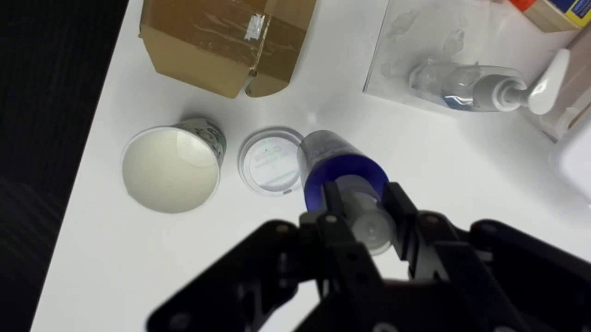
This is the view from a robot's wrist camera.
How far back from the lens is the flat white lid at (273, 161)?
A) 199 mm
B) 405 mm
B
Quick one: depth of pixel (368, 291)?
A) 38 mm
B) 83 mm
B
Work out which of pixel (551, 219) and pixel (311, 47) is closer to the camera.
A) pixel (551, 219)
B) pixel (311, 47)
B
Report the point-to-point distance between the flat white lid at (273, 161) and pixel (551, 219).
A) 379 mm
B) 776 mm
C) 3247 mm
D) 1587 mm
A
